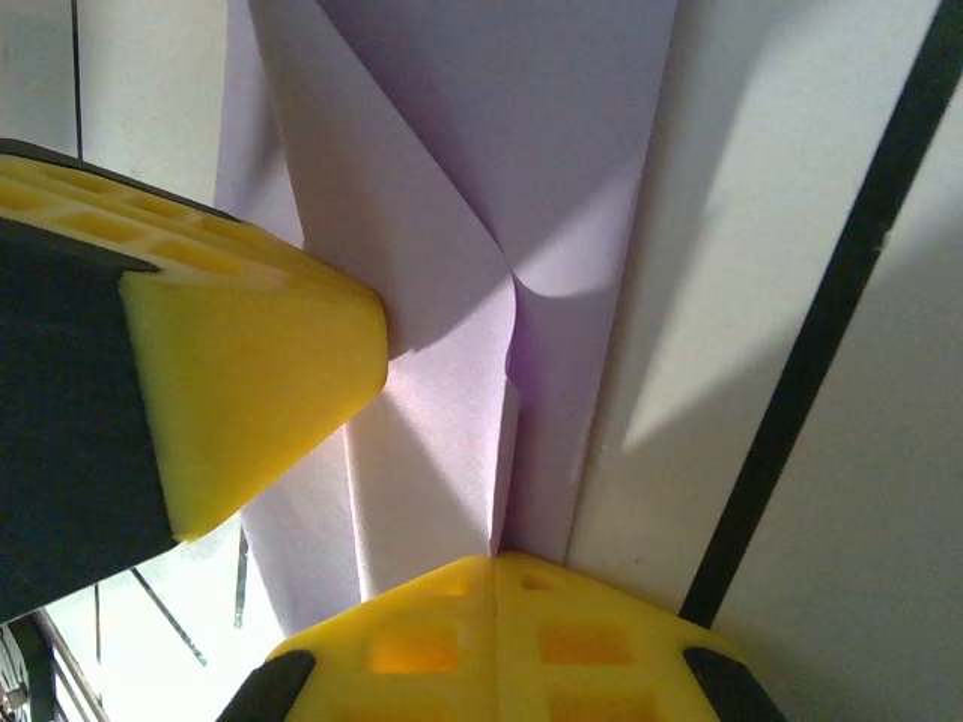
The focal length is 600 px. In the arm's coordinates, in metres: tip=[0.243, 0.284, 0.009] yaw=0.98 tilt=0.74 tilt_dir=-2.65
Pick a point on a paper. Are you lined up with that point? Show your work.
Paper: pixel (527, 98)
Spot straight below the gripper: (502, 581)
Gap right in the image: about 0.008 m
Gap up in the image: about 0.070 m
Image right, in the arm's axes = (cos(yaw), sin(yaw)) = (cos(0.98), sin(0.98)) = (0.557, 0.830)
Image up, in the arm's axes = (-sin(yaw), cos(yaw)) = (-0.830, 0.557)
Move = gap right * image right + gap up * image up = 0.008 * (0.557, 0.830) + 0.070 * (-0.830, 0.557) = (-0.054, 0.046) m
Target = tip + move = (0.243, 0.284) + (-0.054, 0.046) = (0.189, 0.330) m
Distance to move = sqrt((-0.054)^2 + 0.046^2) = 0.071 m
Lined up (within 0.02 m)? 0.071 >= 0.02, so no
